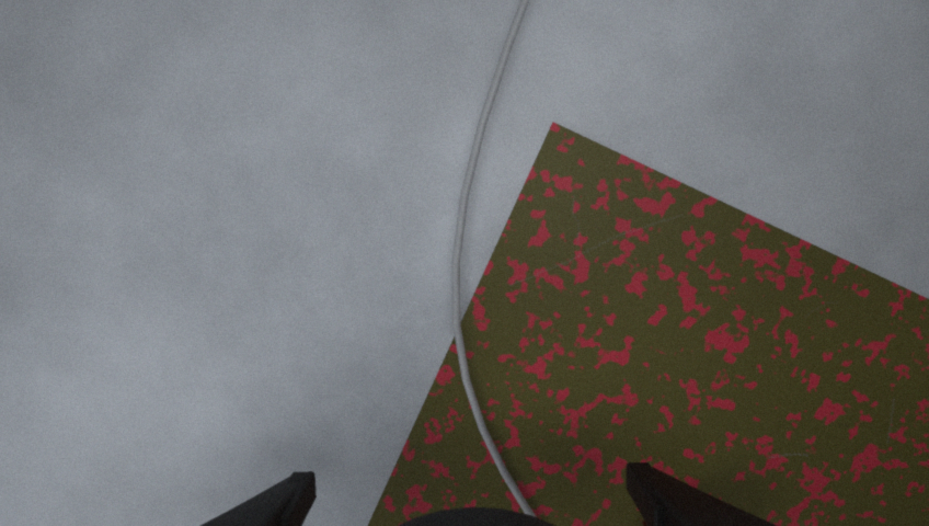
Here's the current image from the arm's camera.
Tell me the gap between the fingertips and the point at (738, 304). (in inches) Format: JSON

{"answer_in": 5.0}

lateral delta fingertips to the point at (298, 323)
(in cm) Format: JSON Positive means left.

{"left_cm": 6.7}

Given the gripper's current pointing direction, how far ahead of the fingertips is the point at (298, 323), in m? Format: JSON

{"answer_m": 0.051}

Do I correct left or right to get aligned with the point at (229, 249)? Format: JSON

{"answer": "left"}

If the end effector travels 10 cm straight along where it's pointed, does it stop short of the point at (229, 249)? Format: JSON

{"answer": false}

